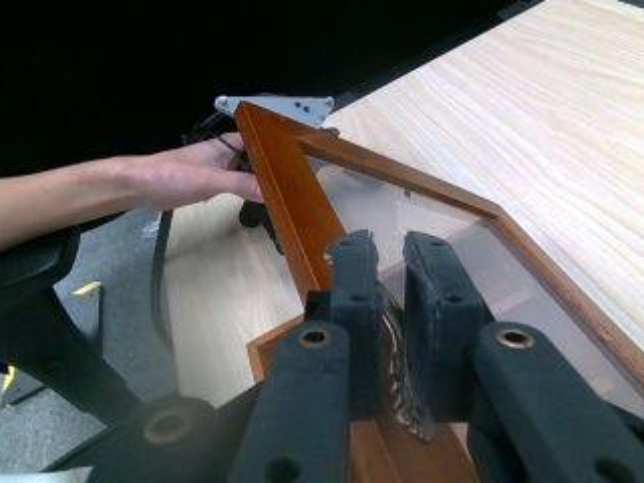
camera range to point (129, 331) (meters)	1.471
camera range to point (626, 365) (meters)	0.237
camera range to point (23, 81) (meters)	0.640
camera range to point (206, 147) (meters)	0.380
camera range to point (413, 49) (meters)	0.744
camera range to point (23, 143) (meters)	0.689
